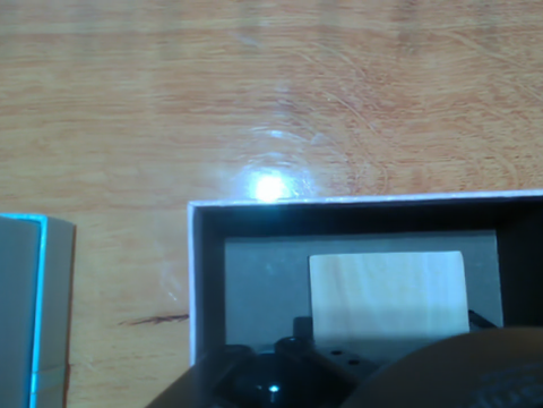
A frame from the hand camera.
Ranking the spot at pixel (462, 88) and the spot at pixel (203, 274) by depth, the farther comes out as the spot at pixel (462, 88).
Looking through the camera, the spot at pixel (440, 150) is about 27.8cm away.
Along the camera's viewing axis, the spot at pixel (75, 295) is 27.3cm out.
The range from the camera to the spot at pixel (25, 348) is 22.9cm.
From the viewpoint of this photo, the spot at pixel (132, 266) is 27.4cm away.
From the lens, the spot at pixel (113, 247) is about 27.6cm away.
The distance of the spot at pixel (462, 88) from the spot at pixel (113, 247) is about 20.9cm.
